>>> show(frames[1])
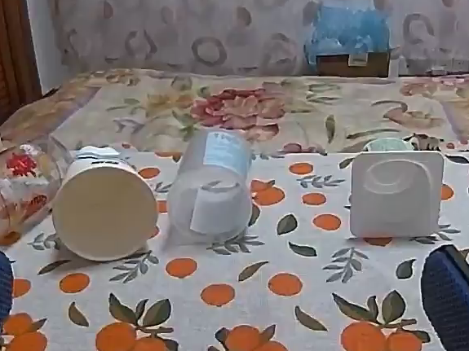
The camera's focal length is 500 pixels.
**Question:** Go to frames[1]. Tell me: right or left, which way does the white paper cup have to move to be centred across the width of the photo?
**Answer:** right

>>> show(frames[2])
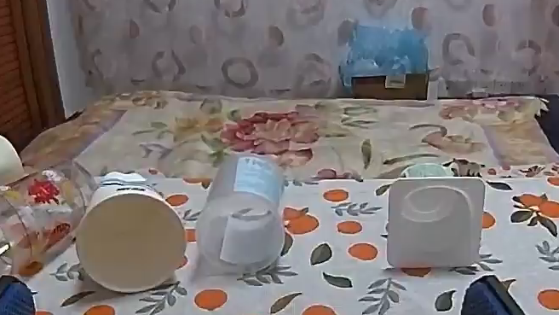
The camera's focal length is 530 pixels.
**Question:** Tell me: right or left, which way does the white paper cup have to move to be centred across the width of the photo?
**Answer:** right

